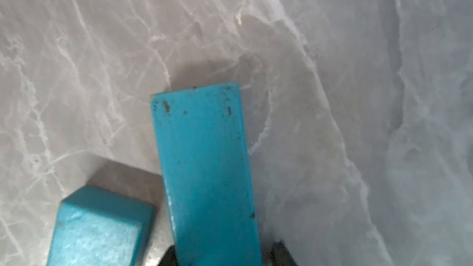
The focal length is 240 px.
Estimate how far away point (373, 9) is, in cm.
9.2
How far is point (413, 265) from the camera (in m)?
0.102
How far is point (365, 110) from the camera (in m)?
0.096
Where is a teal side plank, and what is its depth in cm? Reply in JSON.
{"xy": [196, 115], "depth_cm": 7.5}
